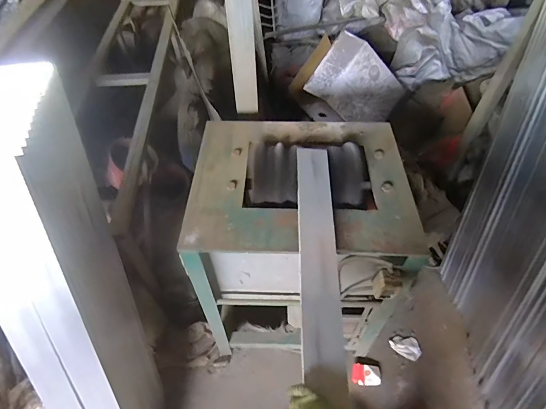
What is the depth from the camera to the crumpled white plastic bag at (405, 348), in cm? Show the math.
Edges: (390, 337), (421, 355)
True size across the view ≈ 14.8 cm
Size in the image = √((421 - 390)² + (355 - 337)²) = 36 px
Focal length ≈ 340 px
Depth = focal length × true size / size in the image = 340 × 14.8 / 36 = 139.8 cm
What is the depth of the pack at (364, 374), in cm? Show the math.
Edges: (351, 374), (380, 374)
True size across the view ≈ 11.6 cm
Size in the image = 380 - 351 = 29 px
Depth = focal length × true size / size in the image = 340 × 11.6 / 29 = 136.0 cm
